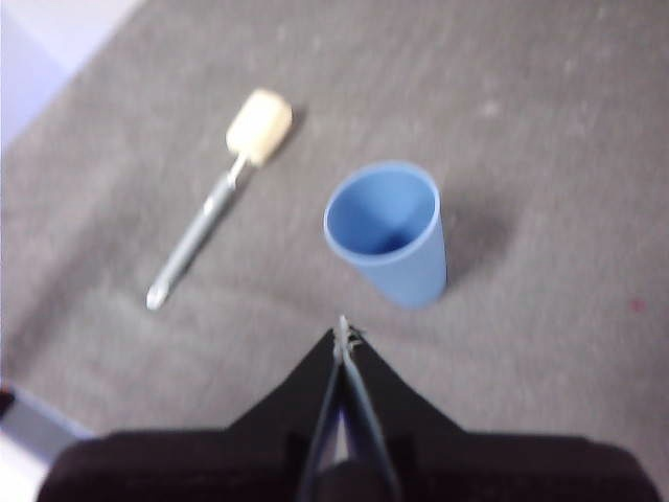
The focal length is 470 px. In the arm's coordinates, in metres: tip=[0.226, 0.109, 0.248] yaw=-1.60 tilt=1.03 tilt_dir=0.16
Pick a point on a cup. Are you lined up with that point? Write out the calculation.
Cup: at (389, 233)
Spot straight below the gripper: (445, 490)
Error right in the image ≈ -0.016 m
Error up in the image ≈ 0.183 m
Image right, in the arm's axes = (cos(yaw), sin(yaw)) = (cos(-1.60), sin(-1.60)) = (-0.029, -1.000)
Image up, in the arm's axes = (-sin(yaw), cos(yaw)) = (1.000, -0.029)
Move = error right × image right + error up × image up = -0.016 × (-0.029, -1.000) + 0.183 × (1.000, -0.029) = (0.183, 0.011) m
Goal = tip + move = (0.226, 0.109) + (0.183, 0.011) = (0.409, 0.120) m
Distance to move = √(0.183² + 0.011²) = 0.183 m
Lined up (within 0.02 m)? 0.183 ≥ 0.02, so no
